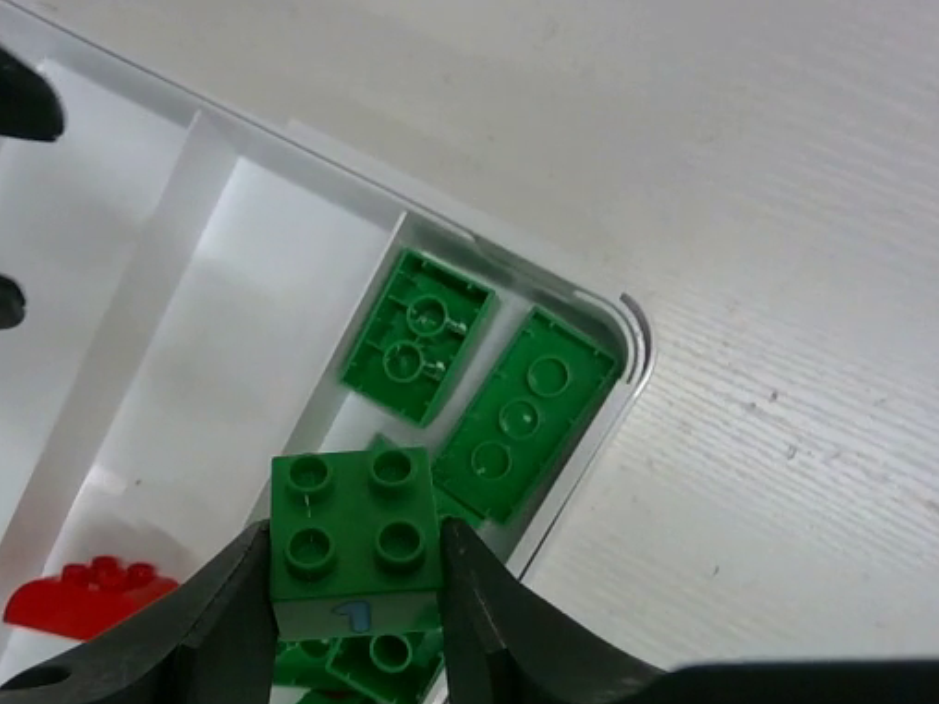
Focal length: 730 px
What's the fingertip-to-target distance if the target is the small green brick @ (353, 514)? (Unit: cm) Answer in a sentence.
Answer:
The distance separating the small green brick @ (353, 514) from the fingertips is 1.1 cm.
